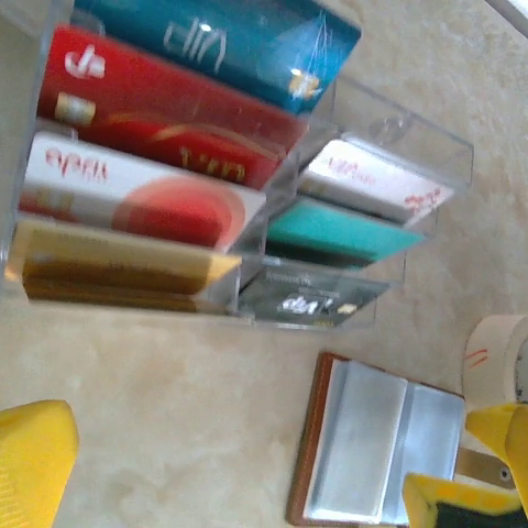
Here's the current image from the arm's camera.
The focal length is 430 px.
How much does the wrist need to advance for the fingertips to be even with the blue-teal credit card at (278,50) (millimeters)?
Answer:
Roughly 100 millimeters.
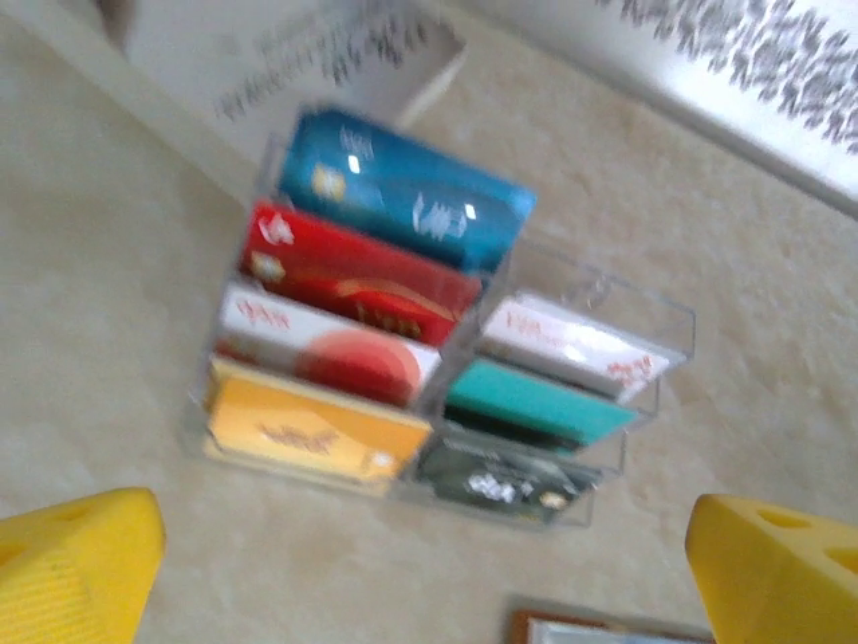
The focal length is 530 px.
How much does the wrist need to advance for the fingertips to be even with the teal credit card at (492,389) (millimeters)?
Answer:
Roughly 125 millimeters.
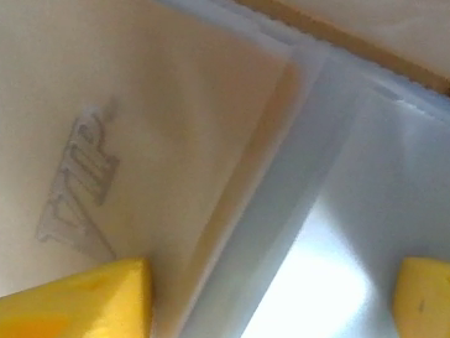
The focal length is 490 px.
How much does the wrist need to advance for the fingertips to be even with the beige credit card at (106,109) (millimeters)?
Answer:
Roughly 8 millimeters.
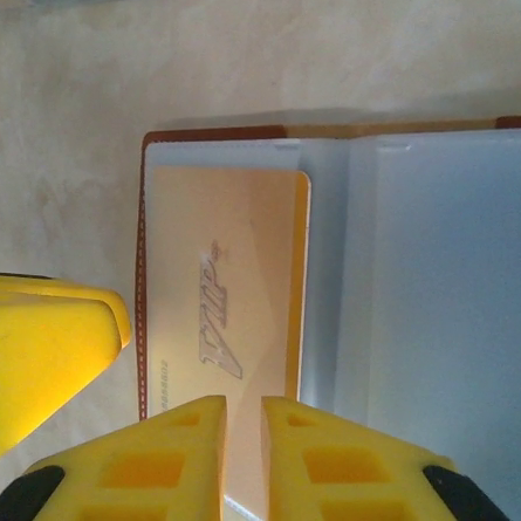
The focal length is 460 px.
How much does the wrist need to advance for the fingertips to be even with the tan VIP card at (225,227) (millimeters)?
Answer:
Roughly 35 millimeters.
